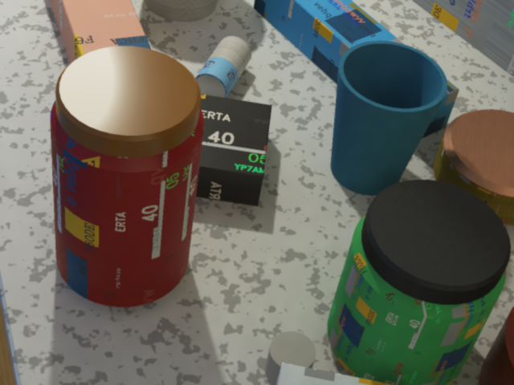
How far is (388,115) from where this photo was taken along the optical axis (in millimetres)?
574

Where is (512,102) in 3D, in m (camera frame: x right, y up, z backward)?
(0.197, 0.069, -0.728)

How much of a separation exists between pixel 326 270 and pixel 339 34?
0.650 ft

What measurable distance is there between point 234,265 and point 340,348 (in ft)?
0.30

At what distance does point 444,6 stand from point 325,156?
0.673 feet

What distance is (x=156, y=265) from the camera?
52.5cm

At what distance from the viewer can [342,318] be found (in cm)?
51.9

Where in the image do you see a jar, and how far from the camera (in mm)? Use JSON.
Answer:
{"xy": [124, 173], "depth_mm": 464}

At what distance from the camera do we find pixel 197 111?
47.6 centimetres

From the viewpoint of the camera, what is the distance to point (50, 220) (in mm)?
589

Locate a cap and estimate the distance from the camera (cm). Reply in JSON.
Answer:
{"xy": [288, 353], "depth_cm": 51.7}

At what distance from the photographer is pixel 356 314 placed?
502 millimetres

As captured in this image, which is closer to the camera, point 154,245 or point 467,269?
point 467,269

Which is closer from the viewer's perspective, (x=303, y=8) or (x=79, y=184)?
(x=79, y=184)

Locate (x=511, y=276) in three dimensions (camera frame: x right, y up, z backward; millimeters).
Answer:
(162, -54, -604)

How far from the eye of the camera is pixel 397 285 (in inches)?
18.49

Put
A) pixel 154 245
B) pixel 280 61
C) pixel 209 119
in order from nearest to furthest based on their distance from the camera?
pixel 154 245, pixel 209 119, pixel 280 61

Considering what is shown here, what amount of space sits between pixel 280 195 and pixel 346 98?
0.274ft

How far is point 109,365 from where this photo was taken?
522mm
